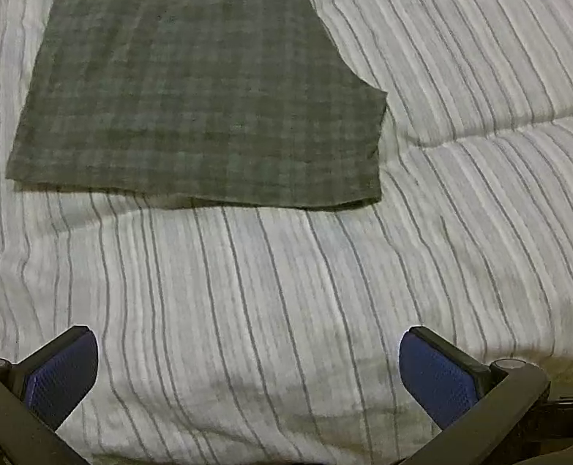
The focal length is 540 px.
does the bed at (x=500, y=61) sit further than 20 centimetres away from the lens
Yes

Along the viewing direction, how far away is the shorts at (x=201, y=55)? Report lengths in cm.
About 40.6 centimetres

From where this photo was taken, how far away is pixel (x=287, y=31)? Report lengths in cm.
About 41.4 centimetres

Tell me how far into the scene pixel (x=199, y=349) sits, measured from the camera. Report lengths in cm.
About 31.1 centimetres

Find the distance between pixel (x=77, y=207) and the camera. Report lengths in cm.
About 37.0 centimetres

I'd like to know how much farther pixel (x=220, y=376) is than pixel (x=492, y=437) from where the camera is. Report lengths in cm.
About 23.1 centimetres

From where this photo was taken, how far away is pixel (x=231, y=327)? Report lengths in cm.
About 31.3 centimetres

